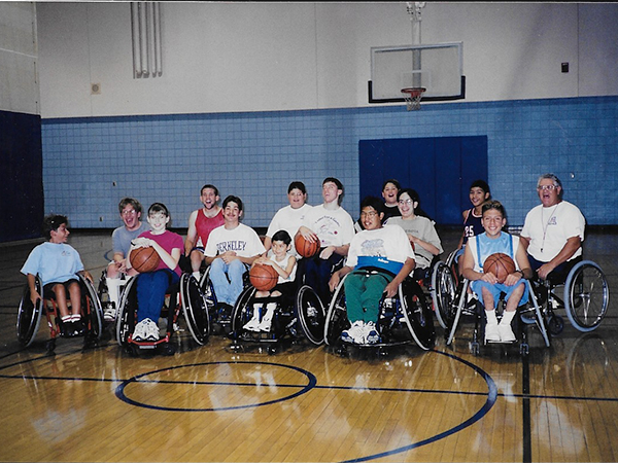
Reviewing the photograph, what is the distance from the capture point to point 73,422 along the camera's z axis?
2844mm

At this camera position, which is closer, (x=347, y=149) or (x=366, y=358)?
(x=366, y=358)

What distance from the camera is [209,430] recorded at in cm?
272

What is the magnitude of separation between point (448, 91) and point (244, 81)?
3817 millimetres

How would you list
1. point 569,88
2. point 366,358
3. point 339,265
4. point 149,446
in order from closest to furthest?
point 149,446 < point 366,358 < point 339,265 < point 569,88

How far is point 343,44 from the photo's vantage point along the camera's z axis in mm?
11018

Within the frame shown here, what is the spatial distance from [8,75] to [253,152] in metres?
3.91

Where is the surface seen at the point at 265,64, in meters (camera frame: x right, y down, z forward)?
(-0.72, -2.74, 11.27)

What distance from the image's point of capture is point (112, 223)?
12253mm

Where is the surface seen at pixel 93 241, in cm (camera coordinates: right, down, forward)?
(-338, 15, 1079)

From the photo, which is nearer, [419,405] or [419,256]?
[419,405]

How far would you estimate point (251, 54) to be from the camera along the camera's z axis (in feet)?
37.1

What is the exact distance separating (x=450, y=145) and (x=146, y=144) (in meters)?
5.12

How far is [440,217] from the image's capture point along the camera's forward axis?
1125cm

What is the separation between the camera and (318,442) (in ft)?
8.47

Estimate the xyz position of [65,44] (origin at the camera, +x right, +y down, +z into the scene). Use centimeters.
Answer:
(-417, -320, 1178)

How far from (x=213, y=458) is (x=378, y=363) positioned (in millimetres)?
1443

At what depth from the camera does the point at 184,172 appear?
11.8 m

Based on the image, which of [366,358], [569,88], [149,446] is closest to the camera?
[149,446]

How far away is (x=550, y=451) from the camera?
245 cm

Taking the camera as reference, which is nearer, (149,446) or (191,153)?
(149,446)

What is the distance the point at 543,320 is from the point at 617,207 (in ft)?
25.5

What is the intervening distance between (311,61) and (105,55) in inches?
141
